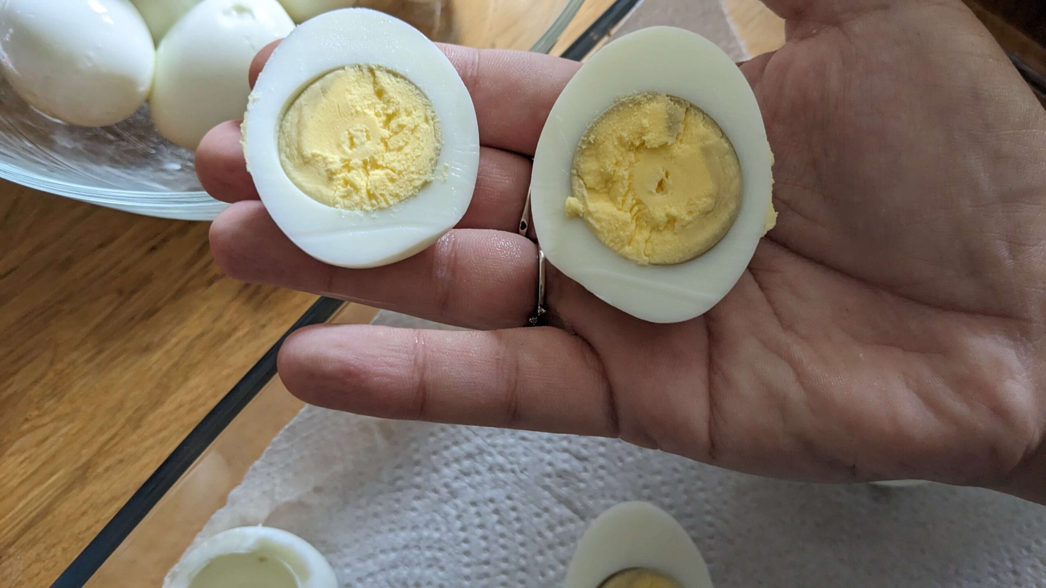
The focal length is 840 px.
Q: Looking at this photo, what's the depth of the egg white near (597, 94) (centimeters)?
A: Depth: 13.9 centimeters.
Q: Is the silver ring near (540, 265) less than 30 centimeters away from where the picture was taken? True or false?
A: true
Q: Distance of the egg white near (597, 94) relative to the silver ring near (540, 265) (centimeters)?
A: Estimated: 3.2 centimeters.
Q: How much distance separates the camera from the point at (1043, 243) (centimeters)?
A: Its depth is about 13.6 centimeters.
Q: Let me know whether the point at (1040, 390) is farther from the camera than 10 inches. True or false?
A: false
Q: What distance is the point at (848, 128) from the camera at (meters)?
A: It's roughly 0.144 meters from the lens.
